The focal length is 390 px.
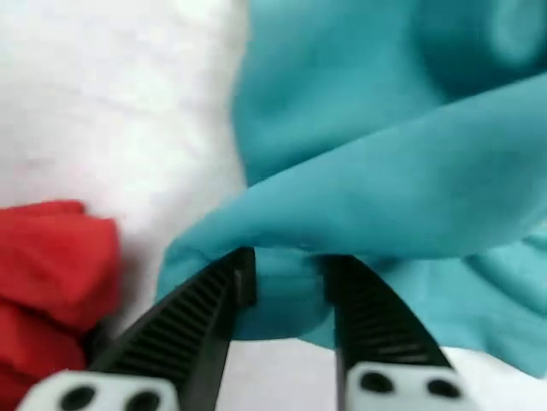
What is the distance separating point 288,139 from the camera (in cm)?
12.1

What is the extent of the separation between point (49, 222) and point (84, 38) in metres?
0.057

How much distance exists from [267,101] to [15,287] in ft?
0.281

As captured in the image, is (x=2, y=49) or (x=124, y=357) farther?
(x=2, y=49)

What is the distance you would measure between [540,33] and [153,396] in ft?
0.428

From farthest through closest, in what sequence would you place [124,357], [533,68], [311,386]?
1. [311,386]
2. [533,68]
3. [124,357]

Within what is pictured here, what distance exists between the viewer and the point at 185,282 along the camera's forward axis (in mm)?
110

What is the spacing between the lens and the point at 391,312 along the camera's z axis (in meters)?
0.095

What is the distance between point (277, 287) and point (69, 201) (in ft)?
0.256

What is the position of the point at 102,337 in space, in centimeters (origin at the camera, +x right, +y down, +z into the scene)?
(-7.2, 5.6, 16.3)

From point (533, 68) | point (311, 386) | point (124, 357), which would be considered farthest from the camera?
point (311, 386)

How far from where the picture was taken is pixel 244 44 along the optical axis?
116mm

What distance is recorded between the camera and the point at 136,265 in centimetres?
14.9

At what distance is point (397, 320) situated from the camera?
92 millimetres

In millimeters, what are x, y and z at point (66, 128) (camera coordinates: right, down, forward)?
(-70, -25, 131)

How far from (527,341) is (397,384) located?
0.095 metres

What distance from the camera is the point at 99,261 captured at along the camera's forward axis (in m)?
0.114

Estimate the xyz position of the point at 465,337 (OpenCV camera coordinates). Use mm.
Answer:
(69, 48, 140)

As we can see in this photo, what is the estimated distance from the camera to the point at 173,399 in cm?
7.0

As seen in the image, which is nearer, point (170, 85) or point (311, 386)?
point (170, 85)

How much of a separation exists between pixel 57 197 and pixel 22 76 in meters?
0.042

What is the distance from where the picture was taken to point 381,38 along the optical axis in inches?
4.45
